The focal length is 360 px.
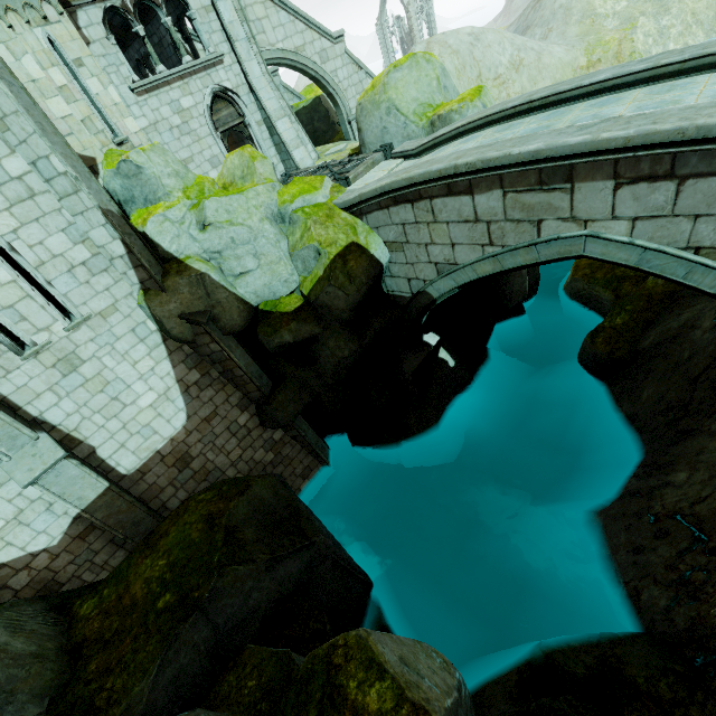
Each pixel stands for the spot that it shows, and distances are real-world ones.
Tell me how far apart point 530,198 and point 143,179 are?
8333mm

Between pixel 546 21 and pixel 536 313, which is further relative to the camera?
pixel 546 21

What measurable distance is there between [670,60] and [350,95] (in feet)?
44.0

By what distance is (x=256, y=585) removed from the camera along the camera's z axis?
23.7ft

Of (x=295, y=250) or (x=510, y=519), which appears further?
(x=510, y=519)

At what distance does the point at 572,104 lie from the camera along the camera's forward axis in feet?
23.5

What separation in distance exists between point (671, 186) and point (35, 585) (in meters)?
13.7

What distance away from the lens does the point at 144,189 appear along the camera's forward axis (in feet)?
27.9

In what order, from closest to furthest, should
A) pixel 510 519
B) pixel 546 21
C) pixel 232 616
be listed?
pixel 232 616 < pixel 510 519 < pixel 546 21

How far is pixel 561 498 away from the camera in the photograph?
36.3 ft

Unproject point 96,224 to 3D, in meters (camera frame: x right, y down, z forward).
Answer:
(-5.32, -2.72, 7.29)

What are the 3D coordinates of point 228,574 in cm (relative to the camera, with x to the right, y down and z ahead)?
(-249, 417, 690)

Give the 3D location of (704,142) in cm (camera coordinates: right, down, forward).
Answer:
(405, -252, 418)

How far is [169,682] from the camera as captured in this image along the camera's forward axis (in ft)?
19.9

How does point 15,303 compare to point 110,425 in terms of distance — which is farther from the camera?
point 110,425

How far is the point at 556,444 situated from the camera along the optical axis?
12.7 meters

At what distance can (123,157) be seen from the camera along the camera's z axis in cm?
807

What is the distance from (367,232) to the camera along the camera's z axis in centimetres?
865

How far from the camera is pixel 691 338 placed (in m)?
8.87

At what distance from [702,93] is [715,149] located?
222 cm

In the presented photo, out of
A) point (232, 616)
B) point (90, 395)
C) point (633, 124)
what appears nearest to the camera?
point (633, 124)

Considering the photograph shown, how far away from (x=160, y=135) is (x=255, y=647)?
1395cm

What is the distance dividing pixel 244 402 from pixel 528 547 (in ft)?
30.0
